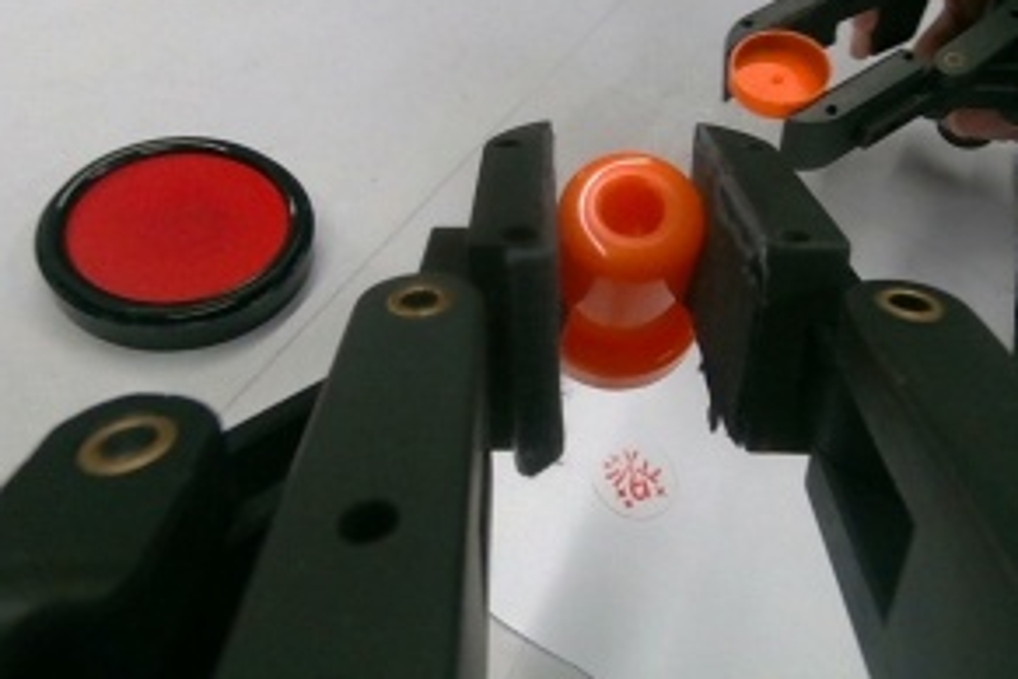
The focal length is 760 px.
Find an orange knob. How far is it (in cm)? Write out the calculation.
Position in the image: (627, 201)
Endpoints: (631, 155), (631, 386)
Size in pixels = 386 - 155 = 231 px
Real size ≈ 3.2 cm
Distance = focal length · real size / size in pixels = 760 · 3.2 / 231 = 10.5 cm
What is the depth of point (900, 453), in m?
0.06
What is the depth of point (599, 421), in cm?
21.0
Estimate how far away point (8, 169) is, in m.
0.22
